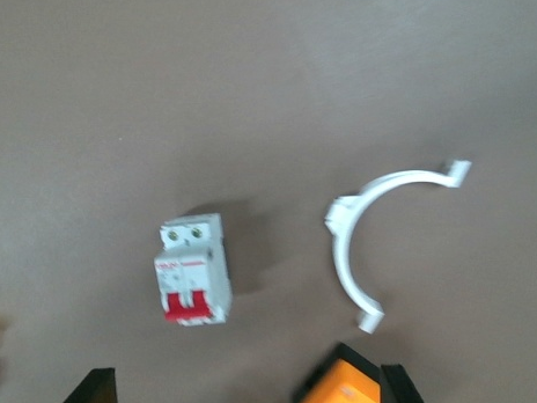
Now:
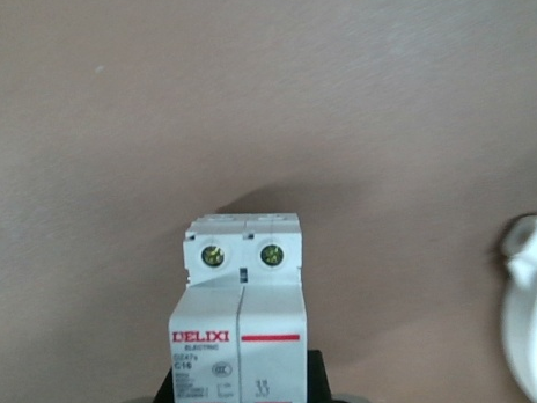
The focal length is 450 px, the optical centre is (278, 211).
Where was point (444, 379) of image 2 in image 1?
[307, 287]
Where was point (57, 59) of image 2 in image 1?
[100, 136]
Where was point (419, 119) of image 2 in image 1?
[276, 153]
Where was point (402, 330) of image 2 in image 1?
[280, 261]
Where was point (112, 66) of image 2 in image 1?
[126, 138]
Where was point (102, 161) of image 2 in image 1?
[124, 183]
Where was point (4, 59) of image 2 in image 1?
[76, 138]
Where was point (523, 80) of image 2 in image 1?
[327, 130]
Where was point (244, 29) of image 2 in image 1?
[186, 116]
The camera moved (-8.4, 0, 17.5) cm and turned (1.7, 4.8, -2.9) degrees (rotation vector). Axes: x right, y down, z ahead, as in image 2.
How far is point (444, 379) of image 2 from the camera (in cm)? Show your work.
In image 1: (307, 287)
Lens distortion: small
With the camera's turn undone = (307, 287) rotated by (-1.7, -4.8, 2.9) degrees = (265, 301)
Disparity in x = 265 - 444 = -179 px
Pixels from centre = 265 - 278 = -13 px
Depth = (focal length * move right - pixels from centre * move ahead) / disparity = (450 * (-8.4) - (-13) * 17.5) / (-179) = (-3780 - (-227.5)) / (-179) = -3552.5 / (-179) = 19.8 cm
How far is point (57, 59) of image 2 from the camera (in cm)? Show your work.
In image 1: (100, 136)
Lens distortion: small
With the camera's turn undone = (100, 136) rotated by (-1.7, -4.8, 2.9) degrees = (60, 137)
Disparity in y = 137 - 59 = 78 px
Pixels from centre = 137 - 211 = -74 px
Depth = (focal length * move down - pixels from centre * move ahead) / disparity = (450 * 0 - (-74) * 17.5) / 78 = (0 - (-1295)) / 78 = 1295 / 78 = 16.6 cm
